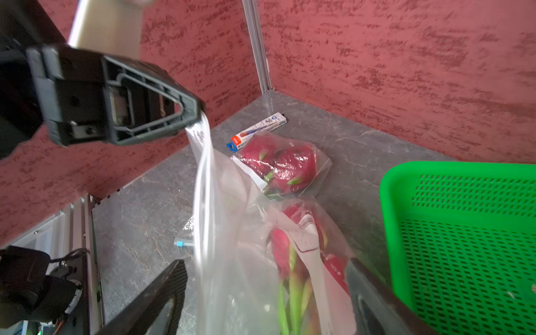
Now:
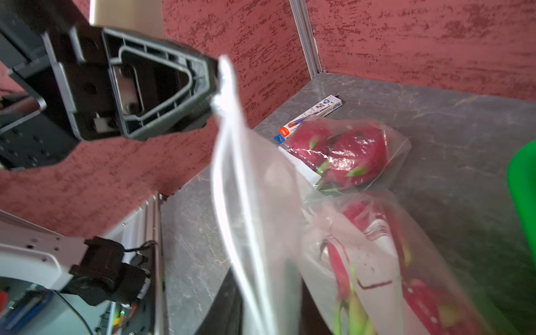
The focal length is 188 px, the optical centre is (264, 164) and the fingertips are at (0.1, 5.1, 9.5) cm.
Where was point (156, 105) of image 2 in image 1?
[148, 122]
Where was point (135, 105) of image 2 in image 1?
[126, 119]
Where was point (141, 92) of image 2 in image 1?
[132, 110]
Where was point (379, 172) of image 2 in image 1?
[310, 182]
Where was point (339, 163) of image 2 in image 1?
[282, 174]
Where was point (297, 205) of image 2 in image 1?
[246, 208]
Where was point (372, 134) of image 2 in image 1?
[306, 153]
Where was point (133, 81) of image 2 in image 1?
[125, 100]
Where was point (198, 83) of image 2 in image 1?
[187, 112]
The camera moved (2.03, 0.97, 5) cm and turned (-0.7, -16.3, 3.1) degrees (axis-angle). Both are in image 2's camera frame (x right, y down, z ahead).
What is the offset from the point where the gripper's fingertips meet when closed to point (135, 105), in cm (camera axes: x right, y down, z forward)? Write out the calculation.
Match in image 1: (126, 119)
Lens distortion: small
Corrected for the turn = (126, 119) rotated by (0.7, 16.3, -3.1) degrees = (194, 128)
Shift in x = 194 - 135 = 59 px
Pixels from centre = 194 - 264 = -70 px
Depth = (focal length * move right - pixels from centre * move ahead) / shift = (188 * 2.03 - (-70) * 5) / 59 = (381.64 - (-350)) / 59 = 731.64 / 59 = 12.4 cm
Right of the camera ≈ -8.5 cm
Down from the camera ≈ -3.6 cm
From the fingertips = (right, down, depth) - fingertips = (-8.5, -3.6, 12.4) - (0.1, 5.1, 9.5) = (-8.6, -8.7, 2.9) cm
Between the fingers? no
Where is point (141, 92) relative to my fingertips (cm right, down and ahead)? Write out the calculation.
Match in image 1: (132, 110)
Lens distortion: small
Corrected for the turn = (132, 110) rotated by (0.7, 16.3, -3.1) degrees = (198, 120)
Shift in x = 198 - 141 = 57 px
Pixels from centre = 198 - 264 = -66 px
Depth = (focal length * move right - pixels from centre * move ahead) / shift = (188 * 2.03 - (-66) * 5) / 57 = (381.64 - (-330)) / 57 = 711.64 / 57 = 12.5 cm
Right of the camera ≈ -8.2 cm
Down from the camera ≈ -4.4 cm
From the fingertips = (right, down, depth) - fingertips = (-8.2, -4.4, 12.5) - (0.1, 5.1, 9.5) = (-8.3, -9.5, 3.0) cm
Between the fingers? no
